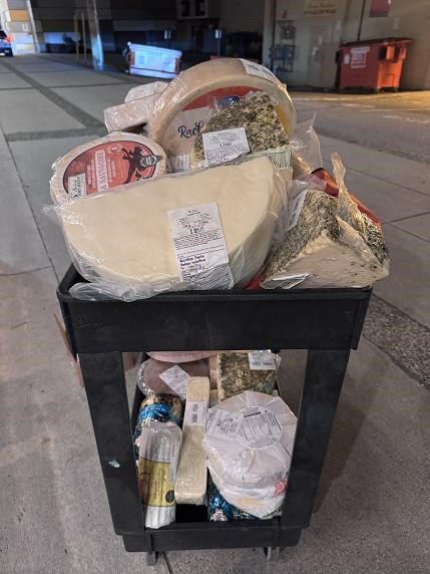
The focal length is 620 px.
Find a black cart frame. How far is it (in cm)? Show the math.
Pixel: (213, 330)
Edges: (96, 439), (361, 330)
Apparent span = √((361 − 96)² + (439 − 330)²) = 287 px
Real span ≈ 42.0 cm
Distance from the camera = focal length × real span ÷ apparent span = 620 × 42.0 ÷ 287 = 90.7 cm
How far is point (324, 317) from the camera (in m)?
0.88
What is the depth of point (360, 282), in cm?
86.0
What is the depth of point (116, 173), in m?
1.00
